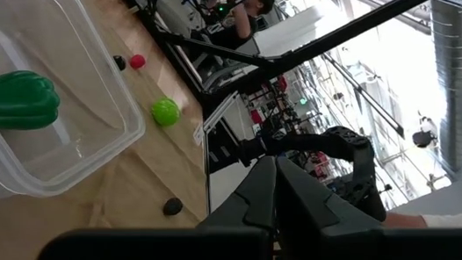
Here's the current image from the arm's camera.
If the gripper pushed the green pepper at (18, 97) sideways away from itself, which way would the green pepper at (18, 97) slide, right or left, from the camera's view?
Left
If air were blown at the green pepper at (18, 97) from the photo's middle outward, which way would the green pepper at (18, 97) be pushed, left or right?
Left
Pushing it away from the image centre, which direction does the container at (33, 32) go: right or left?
Left
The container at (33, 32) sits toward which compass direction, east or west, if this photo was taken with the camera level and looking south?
East
